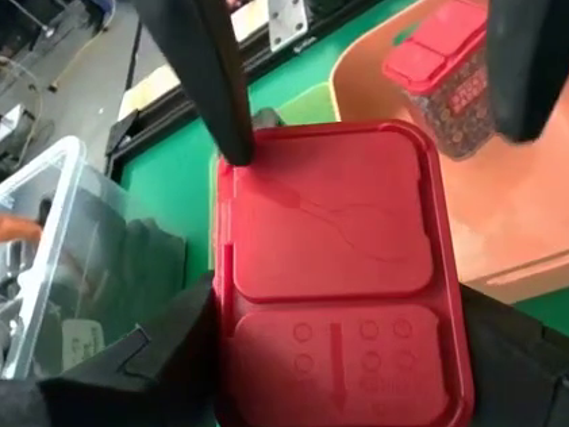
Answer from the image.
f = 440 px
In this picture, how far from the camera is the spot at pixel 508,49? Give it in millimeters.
About 81 millimeters.
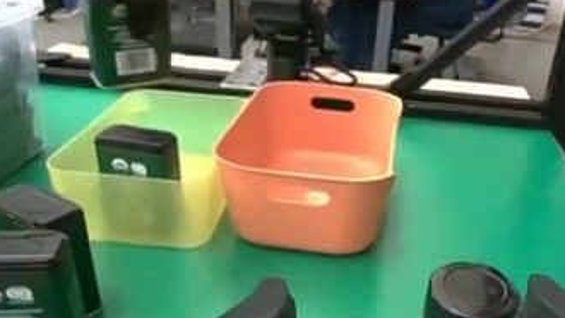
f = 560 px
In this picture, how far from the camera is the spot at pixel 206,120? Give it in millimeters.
About 619 millimeters.
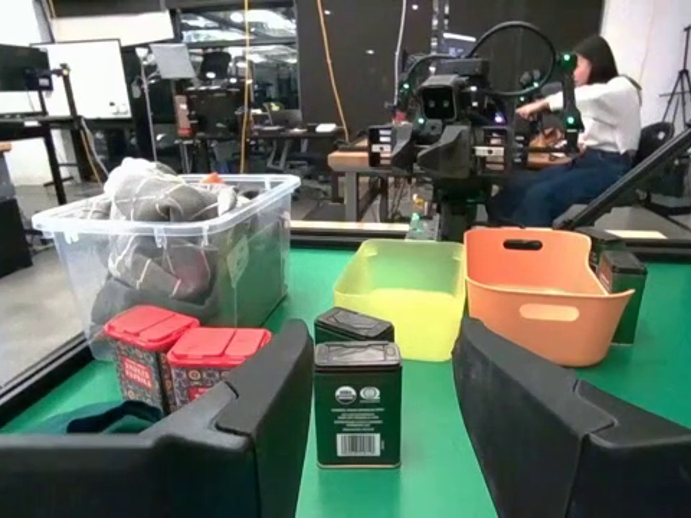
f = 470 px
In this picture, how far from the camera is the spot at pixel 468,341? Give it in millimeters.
About 93 millimeters.
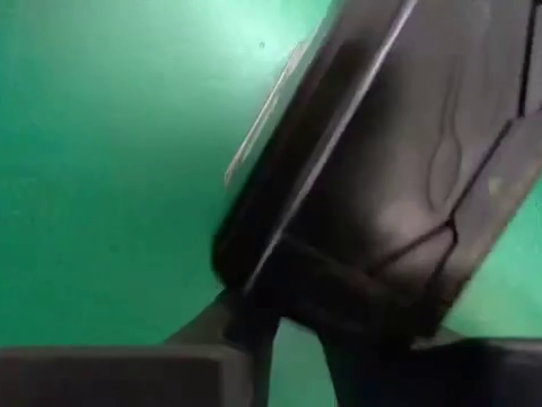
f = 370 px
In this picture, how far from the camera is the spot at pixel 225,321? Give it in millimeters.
About 65 millimeters.
